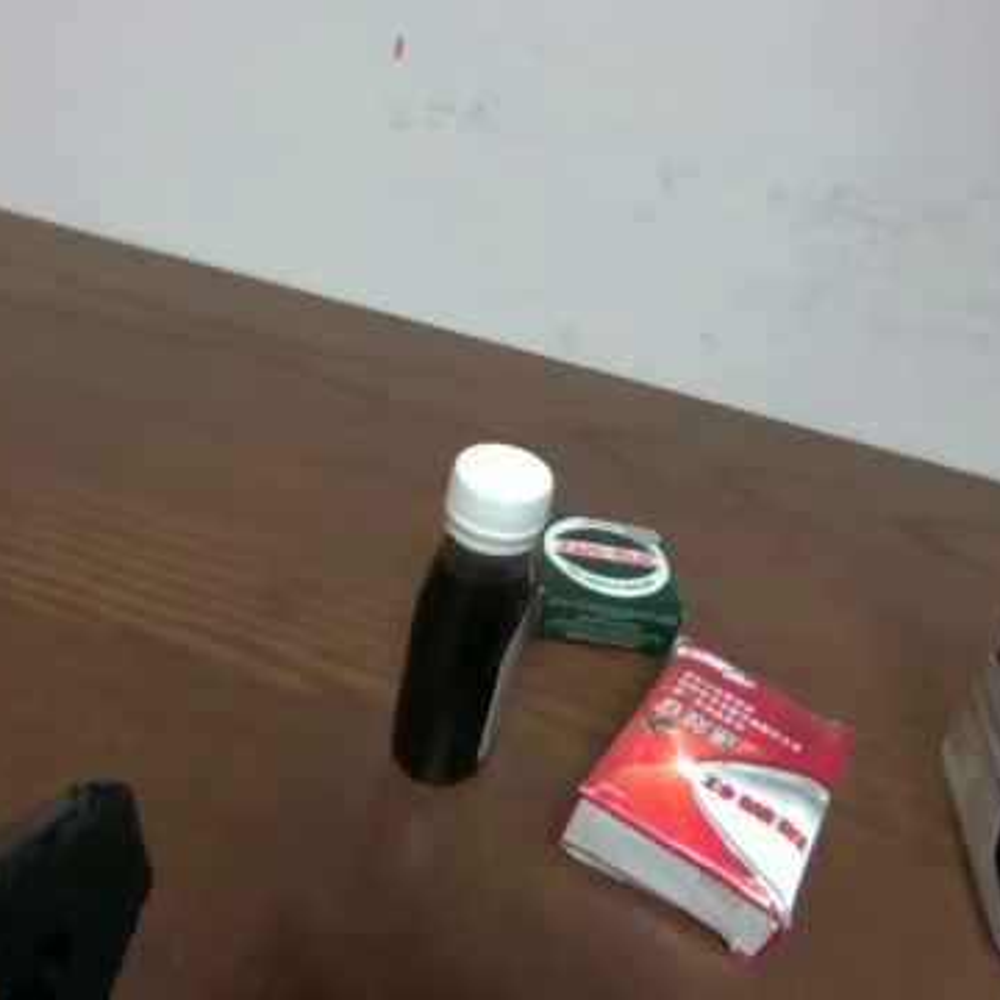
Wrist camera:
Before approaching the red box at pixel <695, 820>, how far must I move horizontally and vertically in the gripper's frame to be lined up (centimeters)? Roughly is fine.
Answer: The alignment correction needed for the red box at pixel <695, 820> in gripper coordinates is 4 cm to the right and 13 cm down.
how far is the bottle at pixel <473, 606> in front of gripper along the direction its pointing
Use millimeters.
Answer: Looking down the gripper's axis, the fingertips are behind the bottle at pixel <473, 606> by 153 mm.
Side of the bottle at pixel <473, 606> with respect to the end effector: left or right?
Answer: Compared with the jaws, the bottle at pixel <473, 606> is off to the left.
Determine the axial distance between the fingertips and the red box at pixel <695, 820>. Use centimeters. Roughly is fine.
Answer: Ignoring sideways offset, the red box at pixel <695, 820> is ahead of the fingertips along the gripper's axis by 13 cm.
